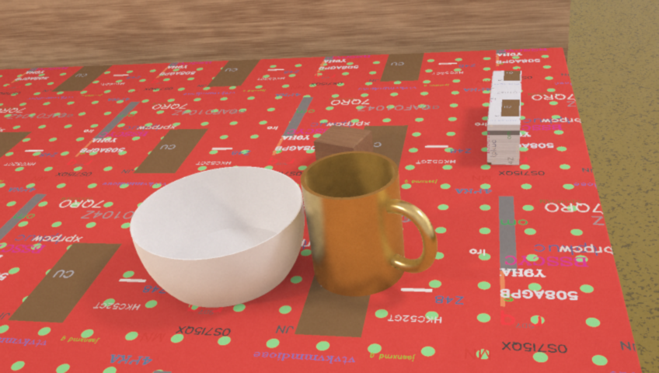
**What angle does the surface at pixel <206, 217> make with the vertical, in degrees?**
About 24 degrees.

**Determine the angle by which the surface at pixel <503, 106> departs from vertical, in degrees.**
About 90 degrees.

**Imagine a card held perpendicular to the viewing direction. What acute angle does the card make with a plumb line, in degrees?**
About 30 degrees.

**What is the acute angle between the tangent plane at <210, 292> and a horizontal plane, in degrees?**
About 73 degrees.

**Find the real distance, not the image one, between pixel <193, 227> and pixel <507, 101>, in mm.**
About 319 mm.

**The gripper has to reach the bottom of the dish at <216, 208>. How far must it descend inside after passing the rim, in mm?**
About 52 mm.

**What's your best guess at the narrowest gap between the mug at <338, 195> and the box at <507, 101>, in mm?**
About 154 mm.

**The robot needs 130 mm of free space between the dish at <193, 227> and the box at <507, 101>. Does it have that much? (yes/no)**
Yes.

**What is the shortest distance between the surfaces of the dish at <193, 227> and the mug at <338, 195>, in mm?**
About 4 mm.

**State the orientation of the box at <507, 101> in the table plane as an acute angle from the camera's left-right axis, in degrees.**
About 77 degrees.

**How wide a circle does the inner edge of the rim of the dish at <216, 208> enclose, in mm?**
About 130 mm.

